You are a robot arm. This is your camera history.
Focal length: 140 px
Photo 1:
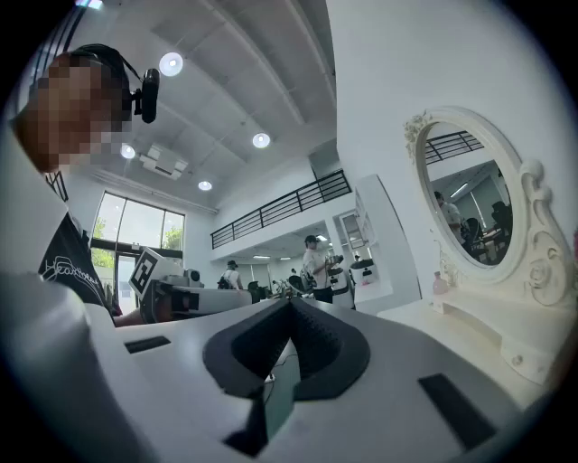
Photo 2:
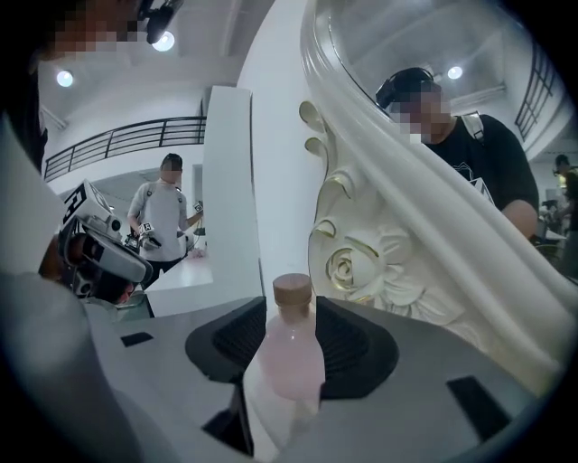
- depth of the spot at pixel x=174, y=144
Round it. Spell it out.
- Two hundred sixteen centimetres
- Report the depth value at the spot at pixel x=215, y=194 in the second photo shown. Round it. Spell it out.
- Fifty-nine centimetres
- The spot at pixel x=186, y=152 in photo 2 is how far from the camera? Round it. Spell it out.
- Two hundred seventeen centimetres
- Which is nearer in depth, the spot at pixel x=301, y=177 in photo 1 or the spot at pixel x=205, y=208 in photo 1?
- The spot at pixel x=301, y=177 in photo 1
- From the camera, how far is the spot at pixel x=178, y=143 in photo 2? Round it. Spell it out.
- Two hundred nineteen centimetres
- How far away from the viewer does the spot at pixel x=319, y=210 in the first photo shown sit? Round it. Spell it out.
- Three hundred eighty centimetres
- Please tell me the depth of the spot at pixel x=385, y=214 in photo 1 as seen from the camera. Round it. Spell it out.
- One hundred fourteen centimetres
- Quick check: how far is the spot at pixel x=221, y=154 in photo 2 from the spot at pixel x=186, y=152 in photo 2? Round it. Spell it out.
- Two hundred sixty-seven centimetres
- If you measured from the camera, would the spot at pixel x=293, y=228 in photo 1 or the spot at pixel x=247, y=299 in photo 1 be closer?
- The spot at pixel x=247, y=299 in photo 1
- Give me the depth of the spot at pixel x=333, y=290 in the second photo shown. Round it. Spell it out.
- Fifteen centimetres
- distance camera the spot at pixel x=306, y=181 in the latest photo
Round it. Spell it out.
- Twenty-six centimetres
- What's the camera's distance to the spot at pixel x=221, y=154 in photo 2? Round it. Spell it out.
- Sixty centimetres
